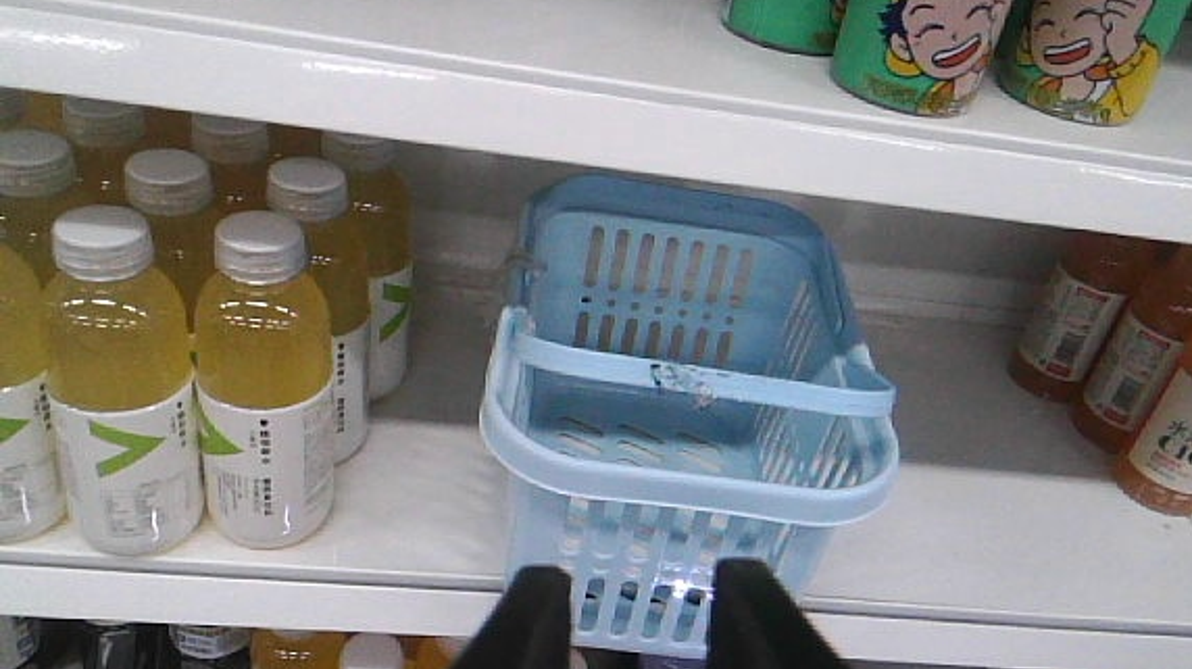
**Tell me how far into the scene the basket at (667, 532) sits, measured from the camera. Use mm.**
Roughly 485 mm.

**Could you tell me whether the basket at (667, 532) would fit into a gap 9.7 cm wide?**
no

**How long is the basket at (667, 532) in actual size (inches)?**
11.3 in.

